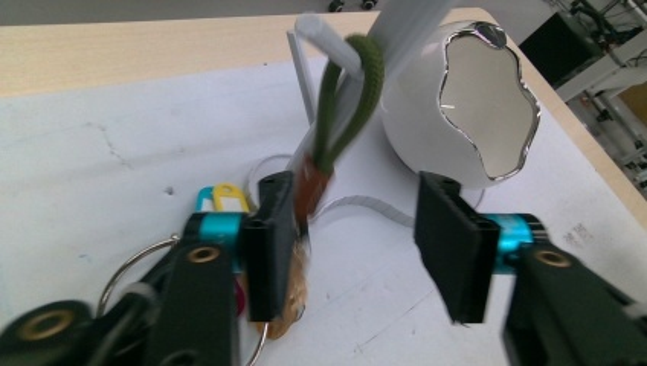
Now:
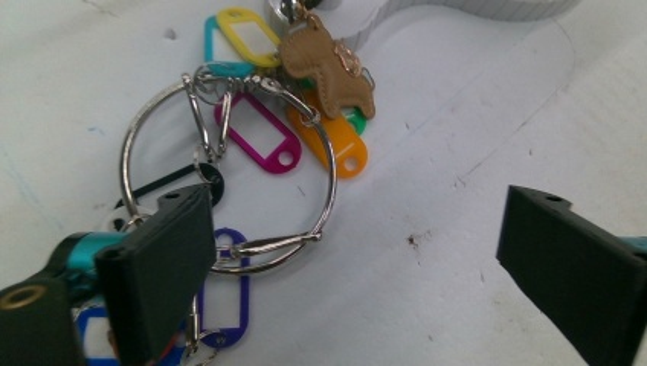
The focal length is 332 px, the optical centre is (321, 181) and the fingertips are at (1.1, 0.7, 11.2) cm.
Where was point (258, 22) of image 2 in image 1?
[241, 199]
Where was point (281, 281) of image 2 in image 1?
out of view
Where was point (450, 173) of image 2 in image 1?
[353, 340]
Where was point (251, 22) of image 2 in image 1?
[236, 198]
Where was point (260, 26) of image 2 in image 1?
[240, 203]
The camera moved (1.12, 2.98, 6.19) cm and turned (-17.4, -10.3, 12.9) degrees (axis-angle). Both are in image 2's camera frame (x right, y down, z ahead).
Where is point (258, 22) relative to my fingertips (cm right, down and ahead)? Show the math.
In image 1: (241, 199)
Lens distortion: small
Corrected for the turn = (241, 199) rotated by (17.4, 10.3, -12.9) degrees = (296, 109)
Shift in y = 109 - 22 = 87 px
Pixels from centre = 109 - 181 = -72 px
Depth = (focal length × move down - pixels from centre × move ahead) / shift = (332 × 2.98 - (-72) × 6.19) / 87 = (989.36 - (-445.68)) / 87 = 1435.04 / 87 = 16.5 cm
Right of the camera ≈ -3.2 cm
Down from the camera ≈ -8.1 cm
From the fingertips = (right, down, depth) - fingertips = (-3.2, -8.1, 16.5) - (1.1, 0.7, 11.2) = (-4.3, -8.8, 5.3) cm
Between the fingers? no
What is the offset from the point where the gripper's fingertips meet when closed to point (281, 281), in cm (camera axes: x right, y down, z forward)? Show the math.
In image 1: out of view, so can't triangulate
Depth ≈ 14.1 cm
Right of the camera = (x - centre x) × depth / focal length = (281 - 321) × 14.1 / 332 = -1.7 cm
Down from the camera = (y - centre y) × depth / focal length = (281 - 181) × 14.1 / 332 = 4.2 cm
From the fingertips = (right, down, depth) - fingertips = (-1.7, 4.2, 14.1) - (1.1, 0.7, 11.2) = (-2.8, 3.5, 2.9) cm
Between the fingers? no
